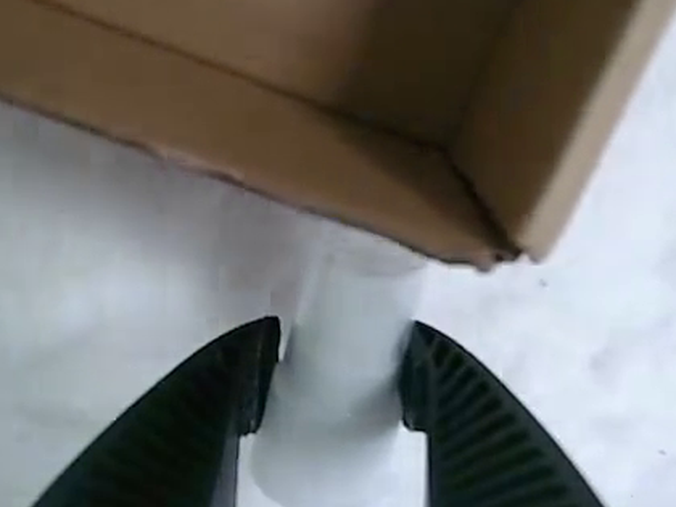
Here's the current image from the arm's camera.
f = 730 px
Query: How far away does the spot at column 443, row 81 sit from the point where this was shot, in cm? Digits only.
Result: 13.7
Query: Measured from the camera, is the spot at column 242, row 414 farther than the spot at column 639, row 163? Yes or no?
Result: no
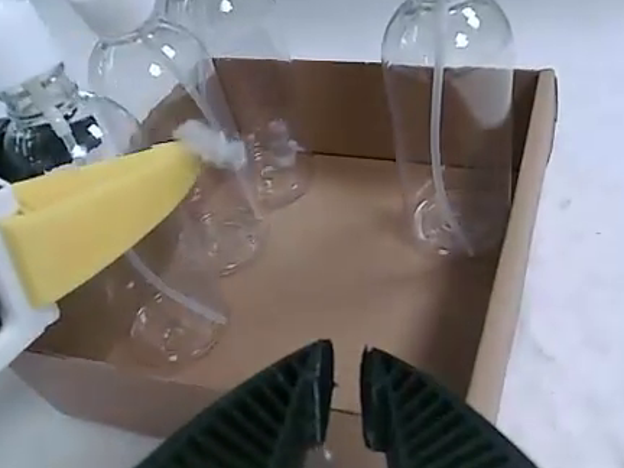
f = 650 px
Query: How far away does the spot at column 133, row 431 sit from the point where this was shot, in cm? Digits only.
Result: 23.8
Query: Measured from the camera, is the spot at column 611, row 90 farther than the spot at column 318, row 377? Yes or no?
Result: yes
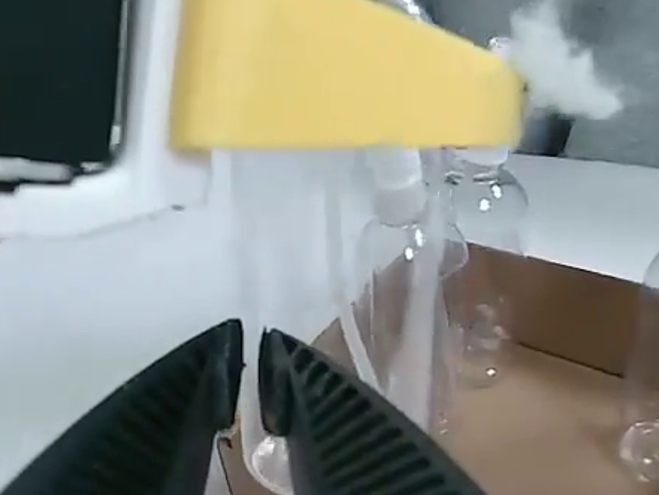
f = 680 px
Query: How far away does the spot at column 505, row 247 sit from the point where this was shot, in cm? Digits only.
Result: 29.3
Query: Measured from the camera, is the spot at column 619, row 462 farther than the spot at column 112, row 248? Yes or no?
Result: no
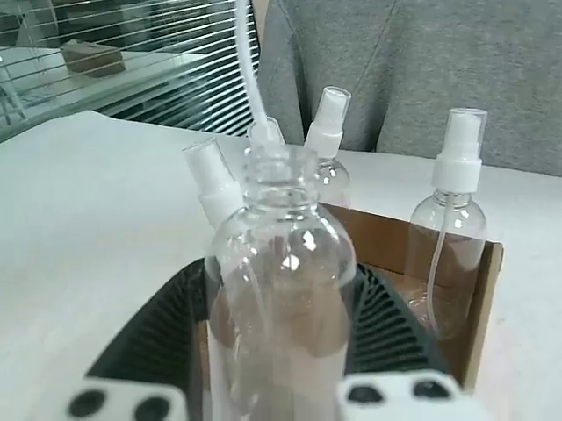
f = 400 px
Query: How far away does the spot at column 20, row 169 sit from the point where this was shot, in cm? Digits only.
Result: 61.8
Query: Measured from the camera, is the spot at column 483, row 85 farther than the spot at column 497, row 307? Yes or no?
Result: yes
